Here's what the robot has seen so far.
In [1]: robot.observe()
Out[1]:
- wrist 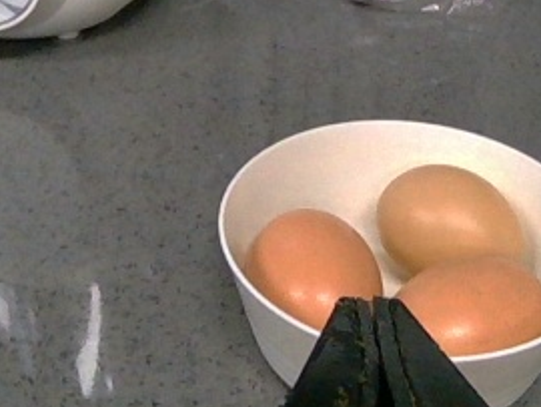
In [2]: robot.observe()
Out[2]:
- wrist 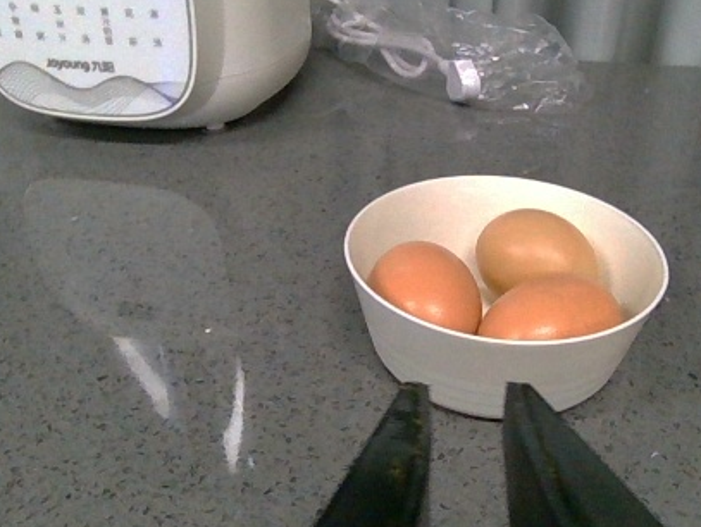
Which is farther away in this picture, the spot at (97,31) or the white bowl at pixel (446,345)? The spot at (97,31)
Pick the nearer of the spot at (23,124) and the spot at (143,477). The spot at (143,477)
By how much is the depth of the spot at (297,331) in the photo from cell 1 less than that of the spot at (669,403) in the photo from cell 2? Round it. 3 centimetres
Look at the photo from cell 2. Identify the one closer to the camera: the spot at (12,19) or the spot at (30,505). The spot at (30,505)
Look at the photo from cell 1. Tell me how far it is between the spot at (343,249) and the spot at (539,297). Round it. ~6 centimetres
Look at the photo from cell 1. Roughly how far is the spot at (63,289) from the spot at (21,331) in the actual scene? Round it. ~2 centimetres
